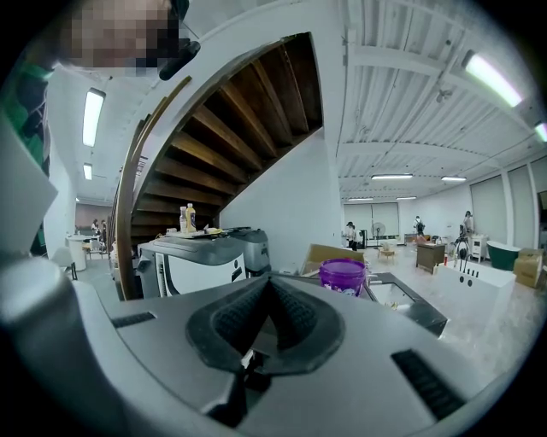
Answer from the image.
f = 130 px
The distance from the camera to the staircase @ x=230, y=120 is 101.6 cm.
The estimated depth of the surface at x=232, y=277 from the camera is 70.3 cm.
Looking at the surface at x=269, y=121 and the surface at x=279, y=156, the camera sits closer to the surface at x=269, y=121.
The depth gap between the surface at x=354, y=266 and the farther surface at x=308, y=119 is 111.1 cm.
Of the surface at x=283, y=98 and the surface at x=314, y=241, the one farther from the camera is the surface at x=314, y=241.
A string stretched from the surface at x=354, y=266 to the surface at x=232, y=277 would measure 63.9 cm.
